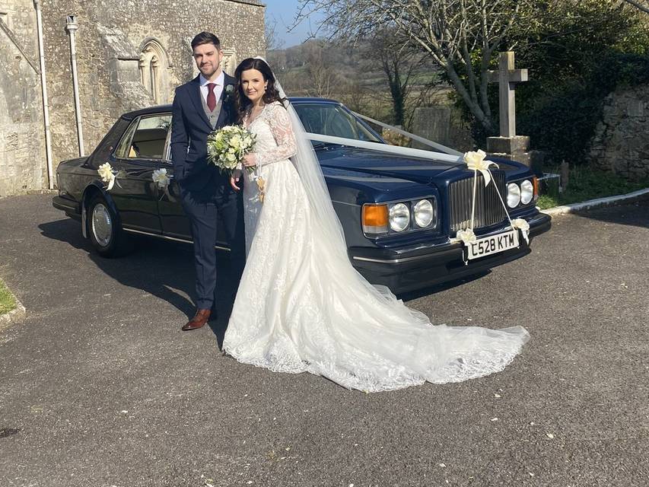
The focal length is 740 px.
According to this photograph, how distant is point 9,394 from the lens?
16.1 ft

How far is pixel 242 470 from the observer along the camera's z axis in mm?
3718

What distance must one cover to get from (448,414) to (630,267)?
13.3 ft

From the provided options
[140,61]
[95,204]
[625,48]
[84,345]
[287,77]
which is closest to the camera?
[84,345]

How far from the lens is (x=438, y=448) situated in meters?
3.83

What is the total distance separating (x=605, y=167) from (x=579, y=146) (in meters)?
0.60

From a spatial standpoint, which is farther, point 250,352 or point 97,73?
point 97,73

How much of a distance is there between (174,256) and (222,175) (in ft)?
10.2

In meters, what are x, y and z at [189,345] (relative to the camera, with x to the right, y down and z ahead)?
(-1.03, 0.78, 5.70)

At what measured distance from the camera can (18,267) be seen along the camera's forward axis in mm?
8710

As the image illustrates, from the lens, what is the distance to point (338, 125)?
755cm

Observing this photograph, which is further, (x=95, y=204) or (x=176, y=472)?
(x=95, y=204)

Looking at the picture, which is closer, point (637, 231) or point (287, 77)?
point (637, 231)

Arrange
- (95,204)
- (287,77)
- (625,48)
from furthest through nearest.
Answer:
1. (287,77)
2. (625,48)
3. (95,204)

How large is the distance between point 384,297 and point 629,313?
1.99 m

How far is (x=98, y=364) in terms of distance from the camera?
539 centimetres

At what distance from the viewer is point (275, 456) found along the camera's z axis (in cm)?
385

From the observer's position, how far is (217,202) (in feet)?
19.9

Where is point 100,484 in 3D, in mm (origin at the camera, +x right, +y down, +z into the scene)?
(-1097, 1181, 3648)

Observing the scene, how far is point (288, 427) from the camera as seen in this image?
4191 millimetres

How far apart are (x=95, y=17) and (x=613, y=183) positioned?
1155 centimetres

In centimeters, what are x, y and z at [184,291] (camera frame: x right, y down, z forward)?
(-138, 47, 733)

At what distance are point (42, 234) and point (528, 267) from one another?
690 cm
